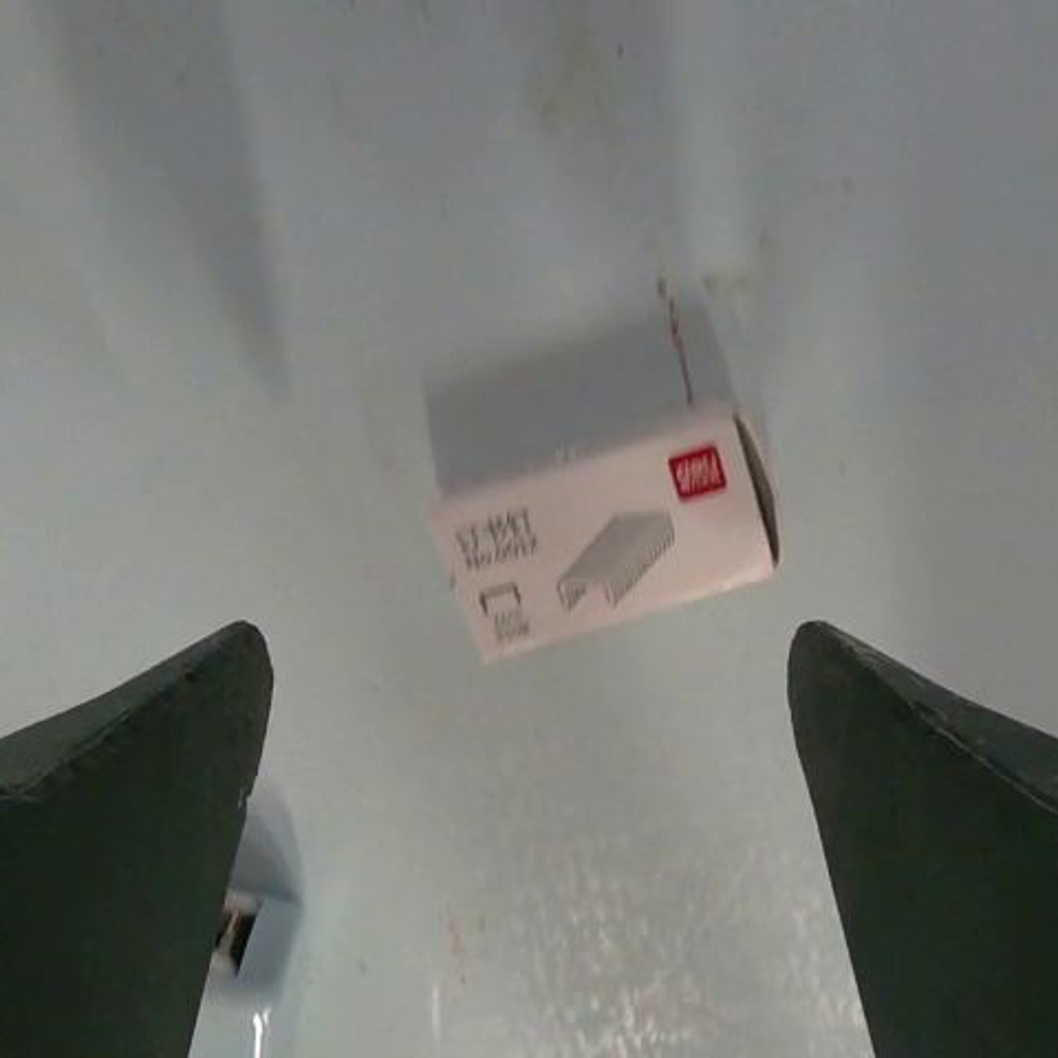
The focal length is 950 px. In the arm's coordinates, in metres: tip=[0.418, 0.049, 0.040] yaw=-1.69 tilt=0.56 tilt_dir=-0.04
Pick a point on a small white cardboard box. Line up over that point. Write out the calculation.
Small white cardboard box: pixel (600, 519)
Going straight down, the gripper lands at: (530, 591)
Gap right in the picture ≈ 0.012 m
Gap up in the picture ≈ 0.014 m
Picture right, in the arm's axes = (cos(yaw), sin(yaw)) = (cos(-1.69), sin(-1.69)) = (-0.119, -0.993)
Picture up, in the arm's axes = (-sin(yaw), cos(yaw)) = (0.993, -0.119)
Move = gap right × picture right + gap up × picture up = 0.012 × (-0.119, -0.993) + 0.014 × (0.993, -0.119) = (0.012, -0.014) m
Goal = tip + move = (0.418, 0.049) + (0.012, -0.014) = (0.430, 0.035) m
Length of the move = √(0.012² + (-0.014)²) = 0.018 m
Lined up before moving (within 0.02 m)? 0.018 < 0.02, so yes
